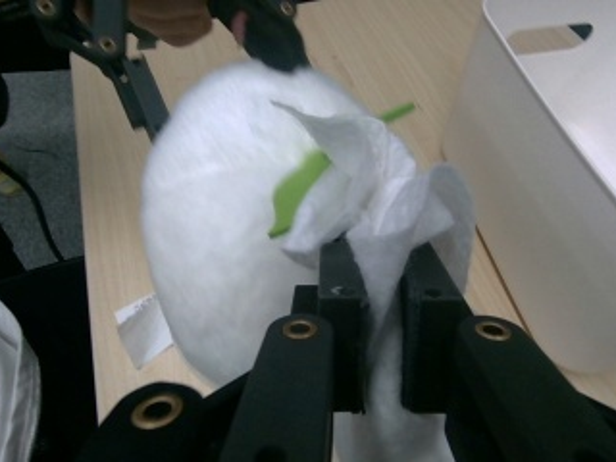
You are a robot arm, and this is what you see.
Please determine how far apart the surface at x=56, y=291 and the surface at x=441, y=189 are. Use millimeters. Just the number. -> 456
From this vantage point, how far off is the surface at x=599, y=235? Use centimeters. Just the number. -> 21.6
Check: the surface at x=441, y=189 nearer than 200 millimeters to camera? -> yep
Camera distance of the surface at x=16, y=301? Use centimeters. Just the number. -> 42.8
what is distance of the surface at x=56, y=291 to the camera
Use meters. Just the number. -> 0.445
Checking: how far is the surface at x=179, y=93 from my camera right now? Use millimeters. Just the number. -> 456
